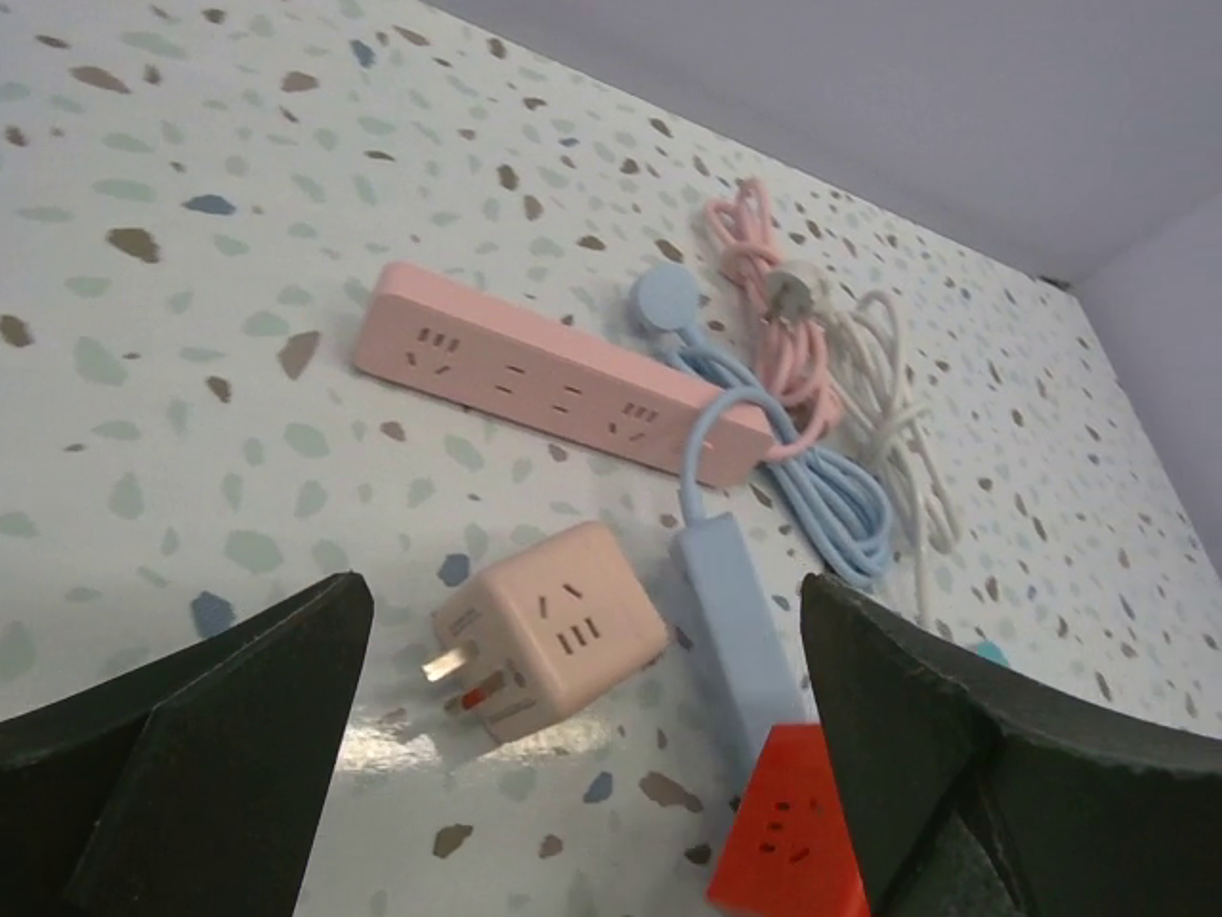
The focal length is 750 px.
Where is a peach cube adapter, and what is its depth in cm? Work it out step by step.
Position in the image: (554, 627)
Opposite edges: (459, 683), (637, 579)
Size in the image = √((637 - 459)² + (683 - 579)²) = 206 px
Actual size ≈ 7.5 cm
Depth = focal length × actual size / size in the image = 750 × 7.5 / 206 = 27.3 cm
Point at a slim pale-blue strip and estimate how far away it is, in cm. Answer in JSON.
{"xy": [734, 640], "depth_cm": 30.7}
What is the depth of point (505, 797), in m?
0.27
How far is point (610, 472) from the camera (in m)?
0.37
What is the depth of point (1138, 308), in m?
0.83
